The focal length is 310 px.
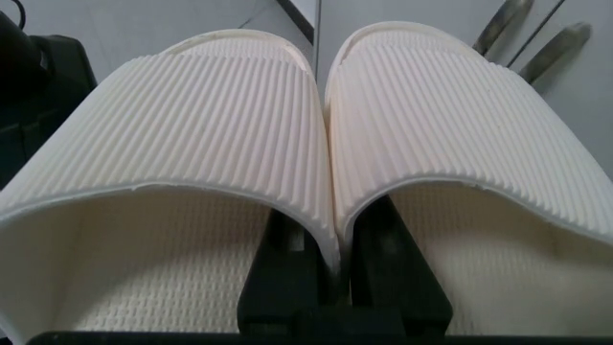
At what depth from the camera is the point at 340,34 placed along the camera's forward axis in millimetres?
483

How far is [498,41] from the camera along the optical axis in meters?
0.264

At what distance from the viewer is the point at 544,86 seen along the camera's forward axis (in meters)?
0.248
